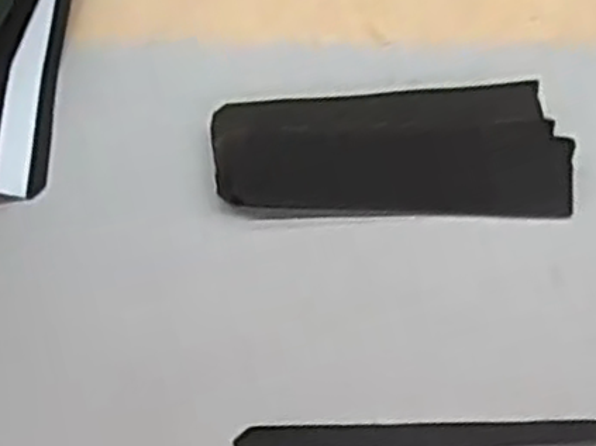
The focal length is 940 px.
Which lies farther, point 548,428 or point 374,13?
point 374,13

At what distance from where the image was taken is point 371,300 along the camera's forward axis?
0.385 m

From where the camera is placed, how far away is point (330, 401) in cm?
36.3

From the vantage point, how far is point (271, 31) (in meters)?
0.440

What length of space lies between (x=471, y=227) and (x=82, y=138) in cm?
16.8

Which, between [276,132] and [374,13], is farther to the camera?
[374,13]

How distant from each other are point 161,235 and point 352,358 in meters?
0.091

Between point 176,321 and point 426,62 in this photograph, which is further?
point 426,62

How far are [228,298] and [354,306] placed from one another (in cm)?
5.0

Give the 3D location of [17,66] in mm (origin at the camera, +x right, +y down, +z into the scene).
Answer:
(-122, -68, 400)

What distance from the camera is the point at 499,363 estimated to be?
38.1cm

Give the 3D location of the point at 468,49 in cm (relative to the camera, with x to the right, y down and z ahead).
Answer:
(7.5, -7.8, 44.7)

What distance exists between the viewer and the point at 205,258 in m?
0.381

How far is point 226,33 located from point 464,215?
0.441ft

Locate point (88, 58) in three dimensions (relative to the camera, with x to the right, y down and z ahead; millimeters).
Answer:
(-95, -75, 419)

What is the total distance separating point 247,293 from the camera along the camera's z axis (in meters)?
0.377

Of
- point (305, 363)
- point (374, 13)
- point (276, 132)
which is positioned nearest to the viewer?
point (305, 363)

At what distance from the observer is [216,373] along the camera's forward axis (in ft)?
1.177

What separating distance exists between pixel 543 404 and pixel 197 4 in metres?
0.229

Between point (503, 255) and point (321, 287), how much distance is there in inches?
3.03

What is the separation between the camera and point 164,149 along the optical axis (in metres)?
0.400

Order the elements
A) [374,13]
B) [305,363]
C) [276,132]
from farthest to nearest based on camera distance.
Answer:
[374,13]
[276,132]
[305,363]

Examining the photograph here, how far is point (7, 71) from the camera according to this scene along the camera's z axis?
0.395 meters
